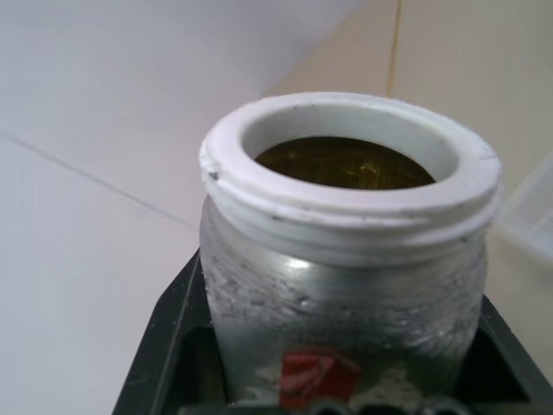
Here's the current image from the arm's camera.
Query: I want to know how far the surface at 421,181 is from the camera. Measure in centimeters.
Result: ~6.6cm
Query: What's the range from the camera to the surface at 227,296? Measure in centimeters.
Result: ~5.7cm
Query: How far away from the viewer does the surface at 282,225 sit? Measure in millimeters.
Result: ~51mm
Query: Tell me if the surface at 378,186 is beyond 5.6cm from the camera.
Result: Yes
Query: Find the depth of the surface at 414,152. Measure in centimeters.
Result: ~6.4cm
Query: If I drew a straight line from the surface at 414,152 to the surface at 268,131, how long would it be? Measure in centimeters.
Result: ~2.8cm
